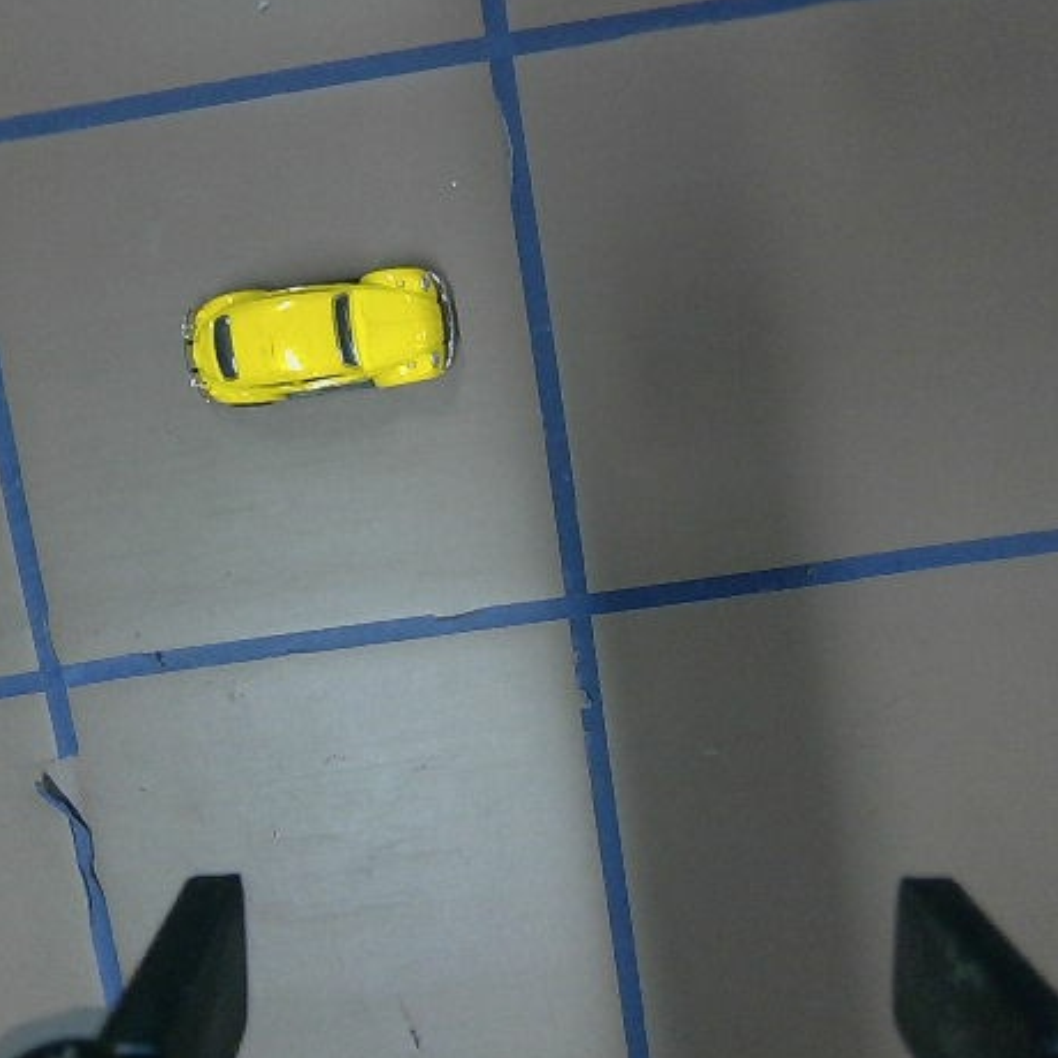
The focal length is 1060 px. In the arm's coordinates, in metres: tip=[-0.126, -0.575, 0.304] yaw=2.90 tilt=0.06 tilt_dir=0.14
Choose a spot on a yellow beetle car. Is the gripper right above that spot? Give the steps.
Yellow beetle car: pixel (385, 330)
Where the gripper would land: (545, 559)
Offset right in the image ≈ -0.066 m
Offset up in the image ≈ 0.099 m
Image right, in the arm's axes = (cos(yaw), sin(yaw)) = (cos(2.90), sin(2.90)) = (-0.971, 0.239)
Image up, in the arm's axes = (-sin(yaw), cos(yaw)) = (-0.239, -0.971)
Move = offset right · image right + offset up · image up = -0.066 · (-0.971, 0.239) + 0.099 · (-0.239, -0.971) = (0.040, -0.112) m
New position = tip + move = (-0.126, -0.575) + (0.040, -0.112) = (-0.086, -0.687) m
Length of the move = √(0.040² + (-0.112)²) = 0.119 m
Lined up (within 0.02 m)? 0.119 ≥ 0.02, so no
